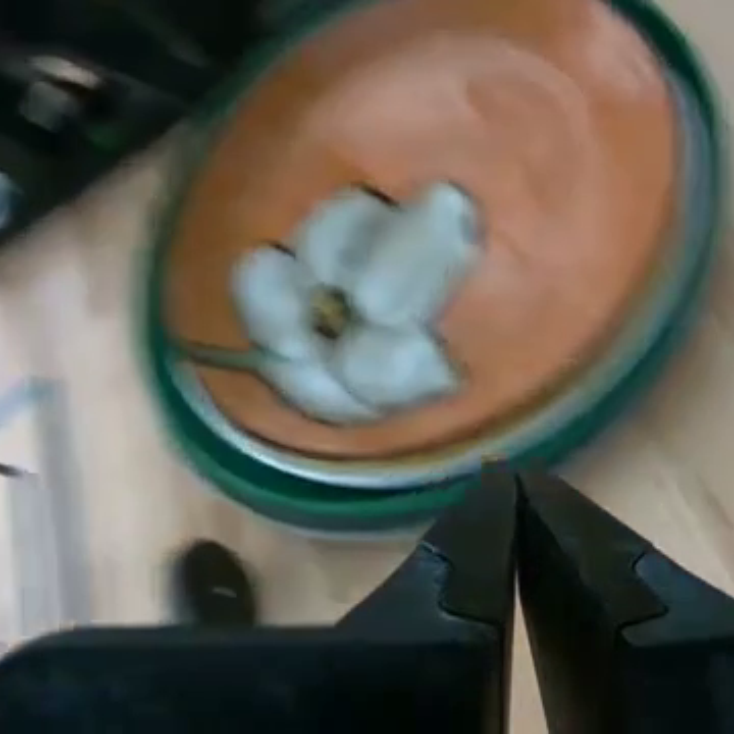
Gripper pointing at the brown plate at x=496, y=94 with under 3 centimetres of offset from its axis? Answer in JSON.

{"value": false}

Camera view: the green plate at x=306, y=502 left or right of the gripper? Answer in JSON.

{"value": "left"}

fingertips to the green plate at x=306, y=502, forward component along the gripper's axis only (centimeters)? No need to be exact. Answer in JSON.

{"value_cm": 10}

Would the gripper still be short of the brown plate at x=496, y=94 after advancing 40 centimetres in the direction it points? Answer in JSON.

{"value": false}

